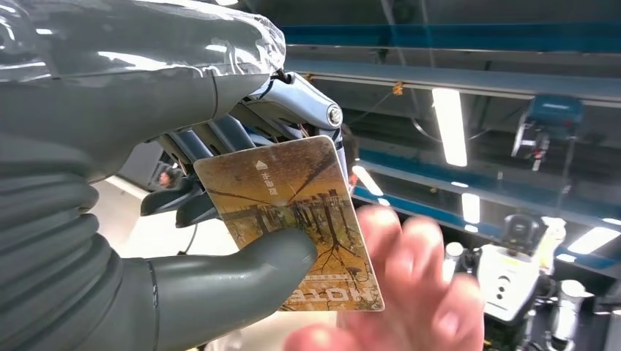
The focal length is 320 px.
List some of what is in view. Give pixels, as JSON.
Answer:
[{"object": "ID card", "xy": [293, 212]}]

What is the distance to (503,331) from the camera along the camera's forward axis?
1.65 meters
